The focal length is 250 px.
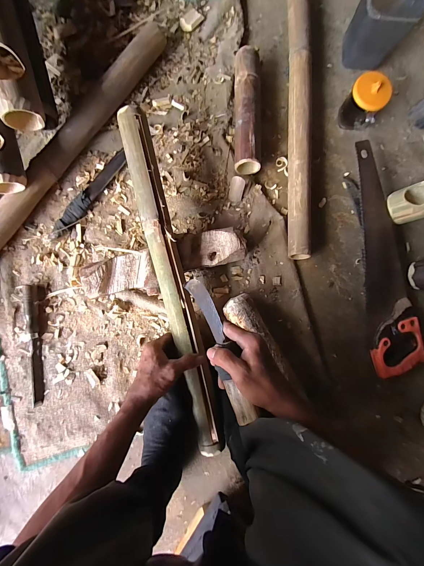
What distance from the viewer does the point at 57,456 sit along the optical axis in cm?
49.9

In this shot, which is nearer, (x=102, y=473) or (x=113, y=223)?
(x=102, y=473)

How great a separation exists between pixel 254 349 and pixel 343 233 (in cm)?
39.7

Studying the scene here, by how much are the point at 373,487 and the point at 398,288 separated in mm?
495

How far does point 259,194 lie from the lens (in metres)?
0.565

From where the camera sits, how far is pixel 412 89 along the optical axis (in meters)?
0.606

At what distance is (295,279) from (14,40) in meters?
0.661

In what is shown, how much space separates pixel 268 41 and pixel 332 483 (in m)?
0.843

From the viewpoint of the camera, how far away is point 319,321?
56.0 cm

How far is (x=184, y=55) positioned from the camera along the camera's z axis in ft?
1.903

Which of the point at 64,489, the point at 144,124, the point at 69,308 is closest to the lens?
the point at 64,489

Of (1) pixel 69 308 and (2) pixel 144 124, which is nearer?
(2) pixel 144 124

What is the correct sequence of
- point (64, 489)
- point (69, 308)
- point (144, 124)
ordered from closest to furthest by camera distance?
1. point (64, 489)
2. point (144, 124)
3. point (69, 308)

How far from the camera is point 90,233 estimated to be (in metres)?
0.543

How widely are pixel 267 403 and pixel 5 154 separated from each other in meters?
0.590

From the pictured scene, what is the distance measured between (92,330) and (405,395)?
2.267 feet

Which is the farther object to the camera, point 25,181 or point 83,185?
point 83,185

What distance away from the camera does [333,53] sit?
60.6cm

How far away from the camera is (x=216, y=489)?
507 millimetres

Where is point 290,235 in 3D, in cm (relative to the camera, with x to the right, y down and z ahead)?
(17.2, -10.4, 54.3)

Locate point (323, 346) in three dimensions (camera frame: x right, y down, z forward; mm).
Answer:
(246, 141, 552)

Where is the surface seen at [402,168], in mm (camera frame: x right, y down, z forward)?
(452, -272, 590)

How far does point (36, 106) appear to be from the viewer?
430mm
